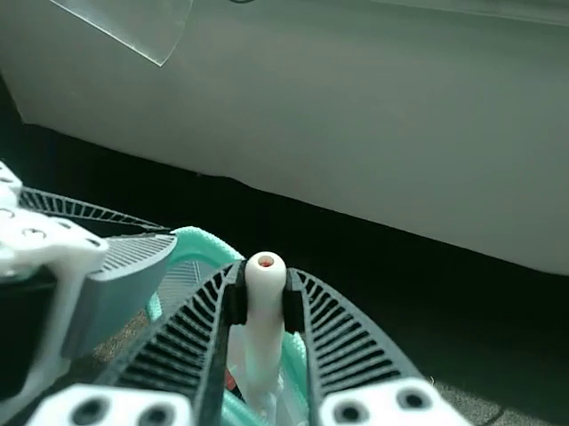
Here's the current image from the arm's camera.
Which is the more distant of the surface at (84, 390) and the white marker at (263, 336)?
the white marker at (263, 336)
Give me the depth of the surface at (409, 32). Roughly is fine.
roughly 28 centimeters
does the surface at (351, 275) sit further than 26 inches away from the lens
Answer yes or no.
no
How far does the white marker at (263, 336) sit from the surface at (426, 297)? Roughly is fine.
roughly 32 centimeters
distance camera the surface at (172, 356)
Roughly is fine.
roughly 9 centimeters
